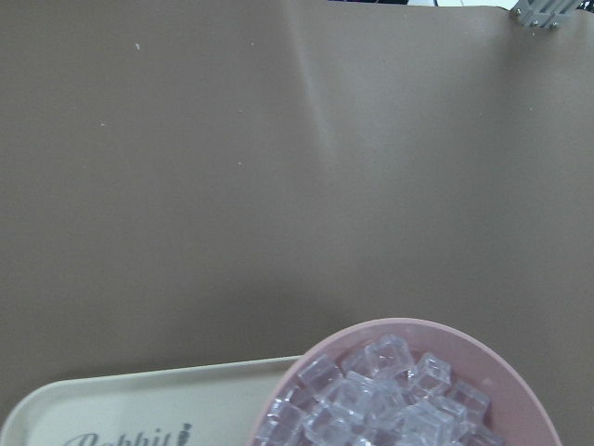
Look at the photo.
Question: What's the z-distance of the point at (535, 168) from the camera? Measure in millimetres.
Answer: 476 millimetres or so.

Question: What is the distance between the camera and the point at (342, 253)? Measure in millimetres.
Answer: It's about 386 millimetres away.

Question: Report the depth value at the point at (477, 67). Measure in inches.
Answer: I'd say 20.3 inches.

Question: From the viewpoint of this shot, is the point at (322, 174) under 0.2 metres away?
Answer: no

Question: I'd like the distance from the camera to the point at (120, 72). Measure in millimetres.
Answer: I'd say 405 millimetres.

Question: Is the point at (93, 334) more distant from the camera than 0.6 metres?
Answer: no

